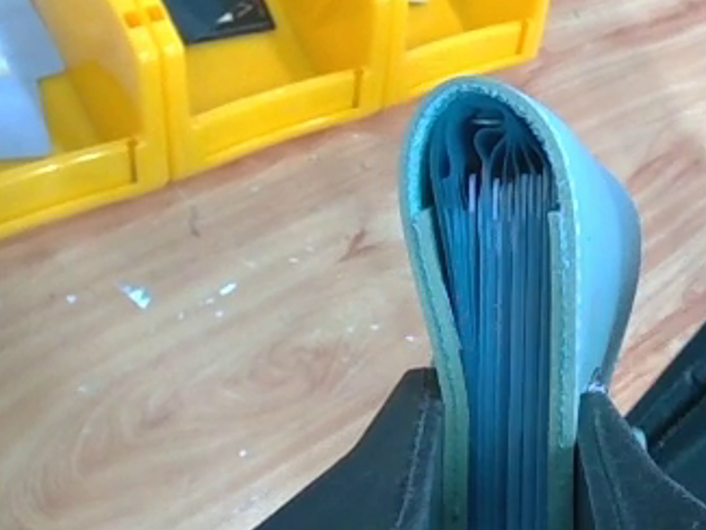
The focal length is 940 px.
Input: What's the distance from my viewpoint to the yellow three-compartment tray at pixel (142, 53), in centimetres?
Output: 39.4
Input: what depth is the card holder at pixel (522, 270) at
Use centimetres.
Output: 11.8
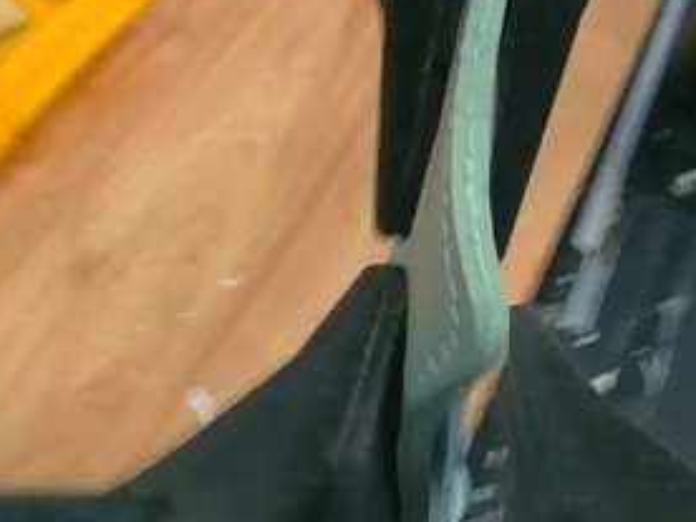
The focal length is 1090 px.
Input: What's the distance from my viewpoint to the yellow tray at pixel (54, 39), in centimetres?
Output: 55.8
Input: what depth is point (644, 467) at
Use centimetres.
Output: 8.6
